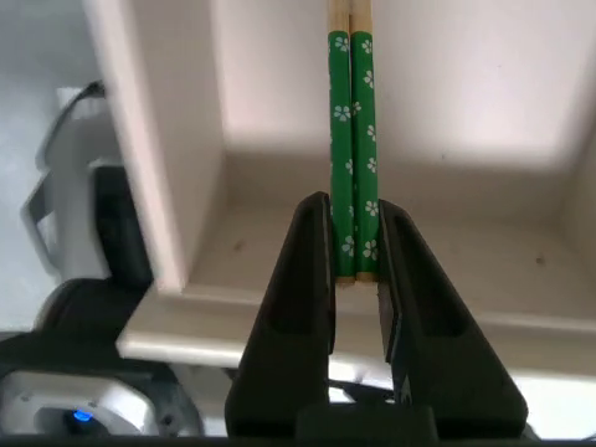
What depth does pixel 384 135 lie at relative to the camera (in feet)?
1.169

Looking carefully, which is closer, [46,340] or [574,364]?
[574,364]

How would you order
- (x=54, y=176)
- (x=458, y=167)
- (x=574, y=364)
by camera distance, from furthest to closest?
(x=54, y=176)
(x=458, y=167)
(x=574, y=364)

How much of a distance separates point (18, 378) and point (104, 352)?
7.3 centimetres

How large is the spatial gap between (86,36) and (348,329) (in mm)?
718

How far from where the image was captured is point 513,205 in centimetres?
37.4

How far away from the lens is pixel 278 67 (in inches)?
13.43

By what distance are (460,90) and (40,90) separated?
0.774 meters

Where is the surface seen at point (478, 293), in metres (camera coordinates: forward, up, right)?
(0.303, -0.054, 0.139)

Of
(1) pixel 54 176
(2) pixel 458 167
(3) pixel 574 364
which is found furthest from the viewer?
(1) pixel 54 176

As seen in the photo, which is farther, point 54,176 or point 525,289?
point 54,176

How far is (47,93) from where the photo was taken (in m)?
0.778

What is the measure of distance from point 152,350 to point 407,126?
10.67 inches

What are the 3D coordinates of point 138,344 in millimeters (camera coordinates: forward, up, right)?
(287, -84, -111)

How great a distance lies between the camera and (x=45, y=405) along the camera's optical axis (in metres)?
0.364

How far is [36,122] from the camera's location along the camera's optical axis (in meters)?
0.814

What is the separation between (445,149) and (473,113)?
0.038 meters

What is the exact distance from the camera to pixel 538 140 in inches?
13.36

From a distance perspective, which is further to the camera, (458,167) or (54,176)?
(54,176)

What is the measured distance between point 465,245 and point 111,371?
1.079 ft

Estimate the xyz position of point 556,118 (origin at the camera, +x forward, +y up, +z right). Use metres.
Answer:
(0.326, 0.089, 0.218)

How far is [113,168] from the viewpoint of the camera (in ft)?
1.924

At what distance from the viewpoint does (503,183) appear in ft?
1.198
